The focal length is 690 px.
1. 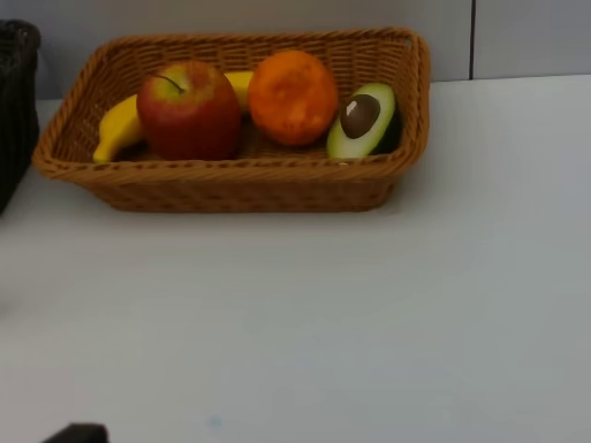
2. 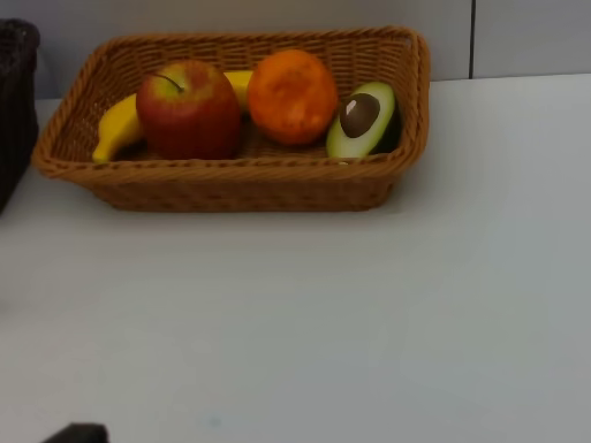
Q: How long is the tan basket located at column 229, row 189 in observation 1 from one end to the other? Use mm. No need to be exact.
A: 294 mm or so.
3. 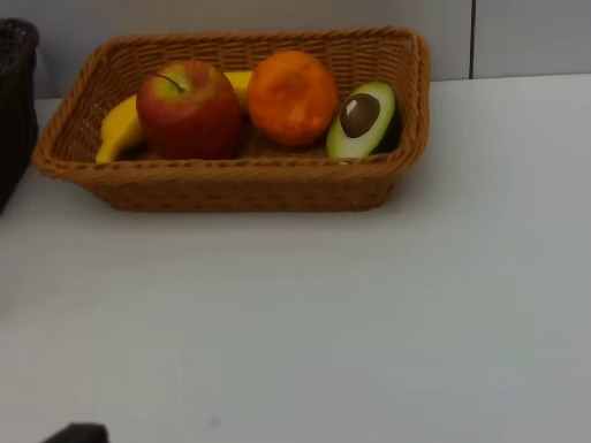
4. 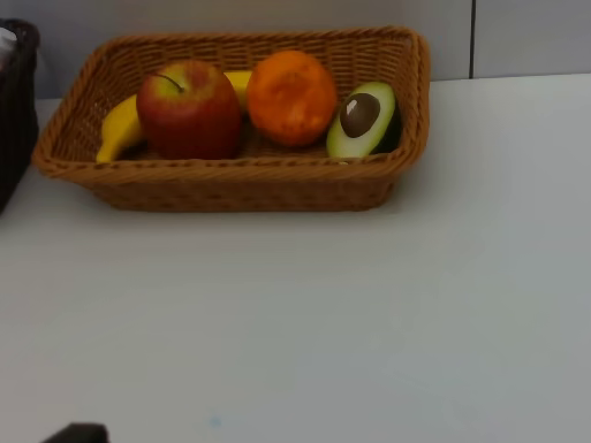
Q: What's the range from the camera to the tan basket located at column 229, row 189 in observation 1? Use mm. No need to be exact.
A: I'd say 519 mm.
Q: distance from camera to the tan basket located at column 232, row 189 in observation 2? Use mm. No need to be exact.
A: Approximately 520 mm.
